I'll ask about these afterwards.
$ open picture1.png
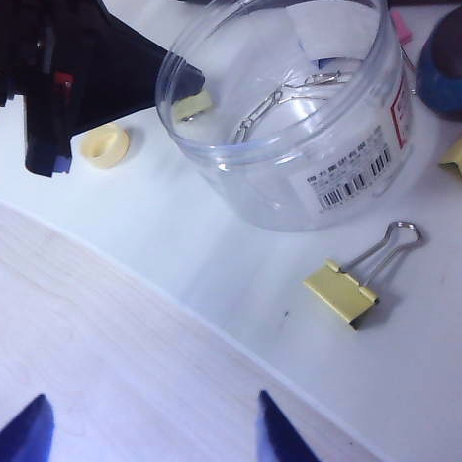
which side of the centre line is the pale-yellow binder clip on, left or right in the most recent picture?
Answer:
right
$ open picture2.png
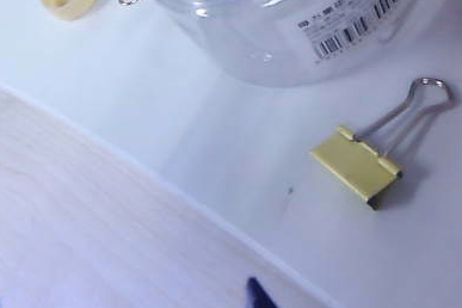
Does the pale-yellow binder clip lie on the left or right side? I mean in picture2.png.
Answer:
right
